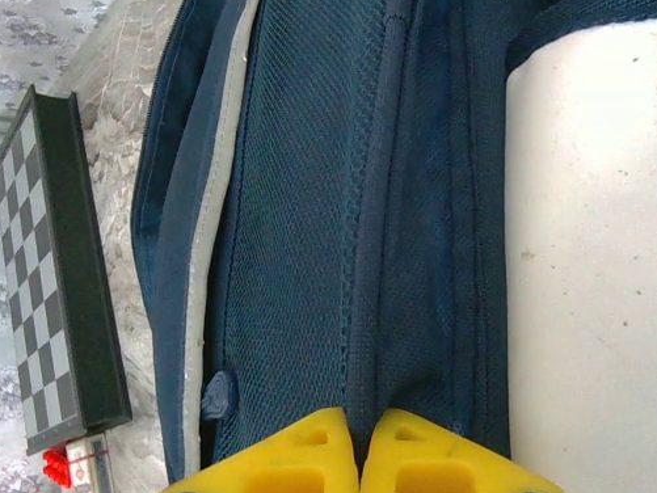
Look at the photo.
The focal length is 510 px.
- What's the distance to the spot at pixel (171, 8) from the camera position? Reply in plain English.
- Depth: 16.3 in.
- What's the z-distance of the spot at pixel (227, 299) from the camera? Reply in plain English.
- Estimated at 5.0 in.
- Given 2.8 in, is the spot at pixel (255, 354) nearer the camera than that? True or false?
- false
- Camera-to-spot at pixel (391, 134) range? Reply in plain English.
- About 3.6 in from the camera.
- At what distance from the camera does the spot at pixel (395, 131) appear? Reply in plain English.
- I'd estimate 3.6 in.
